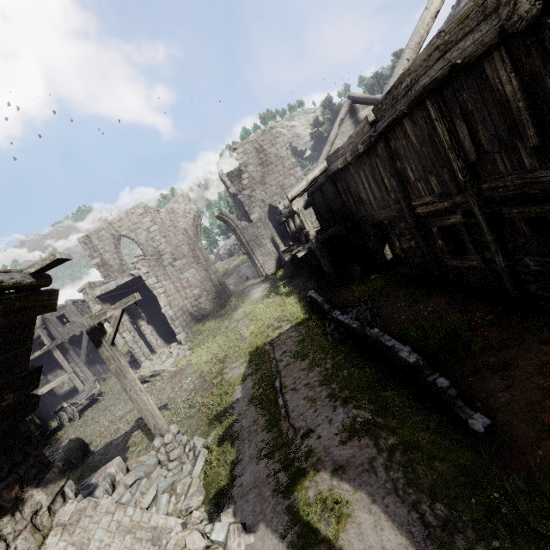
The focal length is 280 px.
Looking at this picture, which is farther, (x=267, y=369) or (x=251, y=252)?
(x=251, y=252)

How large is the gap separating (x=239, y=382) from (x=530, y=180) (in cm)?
935

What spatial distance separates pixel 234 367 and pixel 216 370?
3.94 feet

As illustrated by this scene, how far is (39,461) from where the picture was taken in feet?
17.4

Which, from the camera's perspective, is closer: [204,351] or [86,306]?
[204,351]

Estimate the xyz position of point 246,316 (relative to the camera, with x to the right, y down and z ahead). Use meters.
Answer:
(-1.72, 2.50, 16.47)

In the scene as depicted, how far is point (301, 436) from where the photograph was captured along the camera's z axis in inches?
243

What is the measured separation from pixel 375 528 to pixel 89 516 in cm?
510

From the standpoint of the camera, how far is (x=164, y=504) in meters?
6.06

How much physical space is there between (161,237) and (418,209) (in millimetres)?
20141

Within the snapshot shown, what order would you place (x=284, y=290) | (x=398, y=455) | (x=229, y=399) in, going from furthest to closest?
(x=284, y=290) → (x=229, y=399) → (x=398, y=455)

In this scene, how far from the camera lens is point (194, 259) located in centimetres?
2369

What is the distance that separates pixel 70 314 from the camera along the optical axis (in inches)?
977

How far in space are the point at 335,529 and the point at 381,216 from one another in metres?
9.19

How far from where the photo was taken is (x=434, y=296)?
852 cm

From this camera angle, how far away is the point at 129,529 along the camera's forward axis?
521 centimetres

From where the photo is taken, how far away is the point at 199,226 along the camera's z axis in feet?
78.2

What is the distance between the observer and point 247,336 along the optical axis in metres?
13.6

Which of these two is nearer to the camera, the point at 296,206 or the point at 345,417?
the point at 345,417

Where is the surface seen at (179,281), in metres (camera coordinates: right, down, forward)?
(-8.10, 0.54, 23.23)

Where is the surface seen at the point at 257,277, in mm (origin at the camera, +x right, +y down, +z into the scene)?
(-1644, 200, 25656)

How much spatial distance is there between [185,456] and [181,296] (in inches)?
666

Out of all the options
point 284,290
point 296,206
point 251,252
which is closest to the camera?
point 296,206
